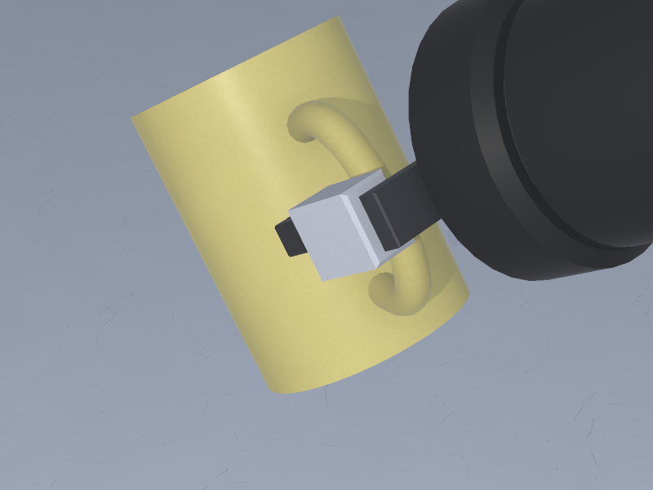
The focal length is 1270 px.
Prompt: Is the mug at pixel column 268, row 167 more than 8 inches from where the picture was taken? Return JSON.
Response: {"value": true}

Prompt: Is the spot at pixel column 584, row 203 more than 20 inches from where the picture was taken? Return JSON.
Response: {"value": false}

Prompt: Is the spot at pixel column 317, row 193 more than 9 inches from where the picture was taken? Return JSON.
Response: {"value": true}

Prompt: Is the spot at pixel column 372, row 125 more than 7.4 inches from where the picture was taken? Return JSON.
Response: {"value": true}

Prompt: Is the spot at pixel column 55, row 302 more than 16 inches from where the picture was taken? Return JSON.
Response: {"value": true}

